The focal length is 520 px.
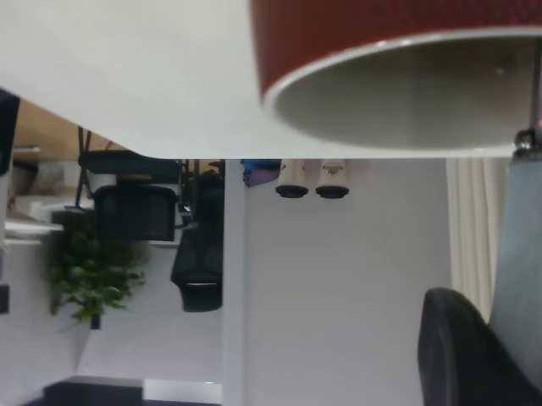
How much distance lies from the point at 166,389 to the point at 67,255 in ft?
5.938

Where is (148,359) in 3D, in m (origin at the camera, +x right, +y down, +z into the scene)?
(-1.383, 1.639, 5.655)

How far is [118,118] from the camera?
46.0 cm

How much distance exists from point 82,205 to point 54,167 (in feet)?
5.573

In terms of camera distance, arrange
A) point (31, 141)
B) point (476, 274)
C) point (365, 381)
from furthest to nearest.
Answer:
point (31, 141) > point (365, 381) > point (476, 274)

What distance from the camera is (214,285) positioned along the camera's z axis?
349.7 cm

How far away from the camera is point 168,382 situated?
18.760 ft

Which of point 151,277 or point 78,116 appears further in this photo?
point 151,277

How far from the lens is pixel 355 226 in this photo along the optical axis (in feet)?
4.671

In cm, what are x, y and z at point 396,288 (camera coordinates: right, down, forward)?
(32.2, 21.2, 139.2)

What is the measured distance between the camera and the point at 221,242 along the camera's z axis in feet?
10.773

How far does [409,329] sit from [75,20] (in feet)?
4.118

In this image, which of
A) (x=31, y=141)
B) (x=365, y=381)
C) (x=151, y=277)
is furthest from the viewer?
(x=151, y=277)

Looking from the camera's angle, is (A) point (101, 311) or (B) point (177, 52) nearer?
(B) point (177, 52)

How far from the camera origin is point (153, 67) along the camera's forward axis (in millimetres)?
351

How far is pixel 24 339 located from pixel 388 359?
16.037ft

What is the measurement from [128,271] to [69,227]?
76.2 cm

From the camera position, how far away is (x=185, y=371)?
554.1cm

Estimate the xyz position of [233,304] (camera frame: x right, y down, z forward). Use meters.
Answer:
(-0.125, 0.278, 1.500)

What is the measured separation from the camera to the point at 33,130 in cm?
380.3

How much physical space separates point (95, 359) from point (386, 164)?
532.0 cm

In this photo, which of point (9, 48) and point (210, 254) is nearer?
point (9, 48)

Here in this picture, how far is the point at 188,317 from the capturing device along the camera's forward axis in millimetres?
5484
